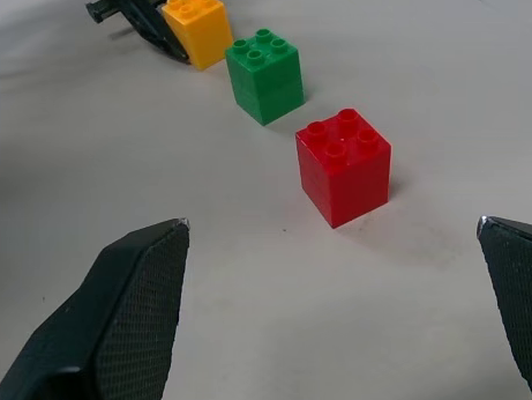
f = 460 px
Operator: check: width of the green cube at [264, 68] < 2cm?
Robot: No.
